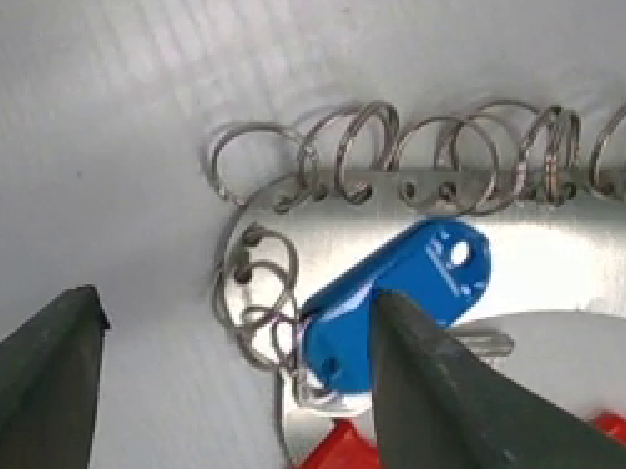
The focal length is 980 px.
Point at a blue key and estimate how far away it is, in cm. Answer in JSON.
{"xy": [432, 265], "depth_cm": 21.7}
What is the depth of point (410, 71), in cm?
21.4
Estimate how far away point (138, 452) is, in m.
0.212
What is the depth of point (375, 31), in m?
0.211
